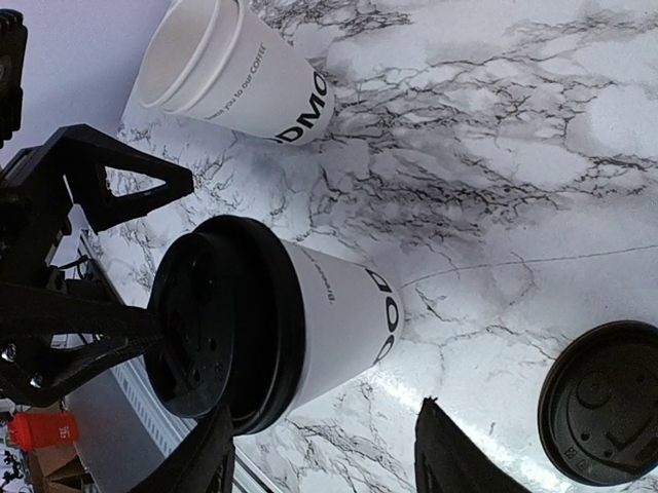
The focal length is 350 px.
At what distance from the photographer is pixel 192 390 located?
11.4cm

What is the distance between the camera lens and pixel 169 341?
0.132 meters

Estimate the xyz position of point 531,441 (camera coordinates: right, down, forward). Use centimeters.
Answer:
(11.5, 10.8, 14.9)

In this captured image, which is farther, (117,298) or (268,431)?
(117,298)

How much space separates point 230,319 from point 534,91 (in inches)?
7.94

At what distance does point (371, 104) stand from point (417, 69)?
0.138 ft

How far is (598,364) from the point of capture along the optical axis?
12.4cm

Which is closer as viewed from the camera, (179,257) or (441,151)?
(179,257)

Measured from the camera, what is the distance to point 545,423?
0.140 metres

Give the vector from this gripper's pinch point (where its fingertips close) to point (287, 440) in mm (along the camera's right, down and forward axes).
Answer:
(-27, 102, 154)

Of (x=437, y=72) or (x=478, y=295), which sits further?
(x=437, y=72)

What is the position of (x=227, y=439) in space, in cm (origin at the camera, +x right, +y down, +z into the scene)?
(-2.6, 5.5, 8.6)

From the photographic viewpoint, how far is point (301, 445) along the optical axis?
23.9 cm

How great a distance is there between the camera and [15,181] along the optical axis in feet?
0.393

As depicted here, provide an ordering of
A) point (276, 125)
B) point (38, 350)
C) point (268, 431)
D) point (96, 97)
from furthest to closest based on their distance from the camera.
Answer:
point (96, 97), point (268, 431), point (276, 125), point (38, 350)

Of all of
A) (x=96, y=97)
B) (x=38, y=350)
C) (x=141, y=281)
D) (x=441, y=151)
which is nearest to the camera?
(x=38, y=350)

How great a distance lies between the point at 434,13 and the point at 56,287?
0.986 feet

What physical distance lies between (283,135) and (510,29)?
17.6 cm

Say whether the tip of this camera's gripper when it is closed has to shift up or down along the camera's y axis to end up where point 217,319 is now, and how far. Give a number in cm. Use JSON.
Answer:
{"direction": "up", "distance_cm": 2.7}

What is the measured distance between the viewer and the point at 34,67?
1.430 feet

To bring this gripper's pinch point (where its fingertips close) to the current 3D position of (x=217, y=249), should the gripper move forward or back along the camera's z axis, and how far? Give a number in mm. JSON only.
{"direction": "forward", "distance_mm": 22}

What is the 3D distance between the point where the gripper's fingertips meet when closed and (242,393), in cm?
2.9

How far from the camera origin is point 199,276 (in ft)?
0.398

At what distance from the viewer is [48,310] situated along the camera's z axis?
3.57 inches

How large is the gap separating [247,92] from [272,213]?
11.1 centimetres

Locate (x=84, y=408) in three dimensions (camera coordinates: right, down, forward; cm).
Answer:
(-48.9, 34.2, 56.8)

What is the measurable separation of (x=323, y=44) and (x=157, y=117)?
0.298 meters
